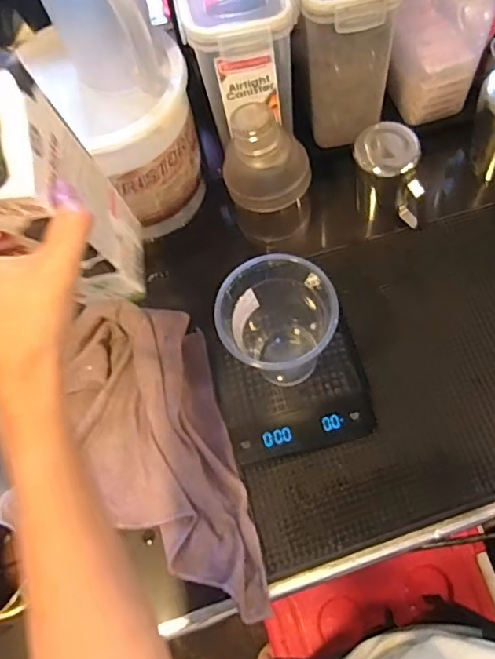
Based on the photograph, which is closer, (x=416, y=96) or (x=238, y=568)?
(x=238, y=568)

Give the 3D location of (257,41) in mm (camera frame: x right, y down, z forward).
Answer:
(10, -252, 471)

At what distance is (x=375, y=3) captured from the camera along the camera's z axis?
462 mm

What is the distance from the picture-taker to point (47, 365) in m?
0.334

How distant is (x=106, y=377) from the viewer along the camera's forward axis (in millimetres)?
591

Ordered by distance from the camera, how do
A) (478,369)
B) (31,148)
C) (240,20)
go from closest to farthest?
(31,148) → (240,20) → (478,369)

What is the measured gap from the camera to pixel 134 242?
46.2 centimetres

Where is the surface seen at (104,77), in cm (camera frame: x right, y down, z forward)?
(-12.7, -22.9, 50.9)

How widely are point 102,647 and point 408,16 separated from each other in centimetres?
61.7

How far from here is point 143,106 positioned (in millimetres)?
517

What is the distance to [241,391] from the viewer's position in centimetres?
53.7

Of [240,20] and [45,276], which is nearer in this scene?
[45,276]

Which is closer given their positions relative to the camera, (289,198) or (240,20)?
(240,20)

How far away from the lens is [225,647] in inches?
49.70

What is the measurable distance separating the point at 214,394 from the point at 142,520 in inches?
5.09

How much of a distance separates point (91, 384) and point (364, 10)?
0.437 metres

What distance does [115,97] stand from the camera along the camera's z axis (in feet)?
1.721

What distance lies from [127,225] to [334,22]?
0.259 metres

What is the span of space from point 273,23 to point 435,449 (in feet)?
1.374

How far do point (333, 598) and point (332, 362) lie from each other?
1.715ft

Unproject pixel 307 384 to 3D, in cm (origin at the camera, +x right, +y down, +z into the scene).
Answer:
(6.0, 5.1, 53.3)

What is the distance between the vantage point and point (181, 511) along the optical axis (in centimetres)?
52.5

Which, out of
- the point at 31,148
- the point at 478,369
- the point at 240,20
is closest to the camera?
the point at 31,148
